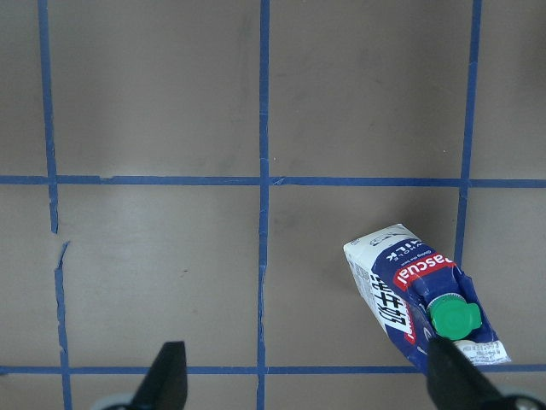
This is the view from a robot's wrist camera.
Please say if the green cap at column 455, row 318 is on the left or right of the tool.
Right.
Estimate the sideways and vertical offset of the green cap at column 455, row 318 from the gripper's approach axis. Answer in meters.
Right by 0.122 m and down by 0.037 m.
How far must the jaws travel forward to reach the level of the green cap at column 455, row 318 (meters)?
0.129 m.
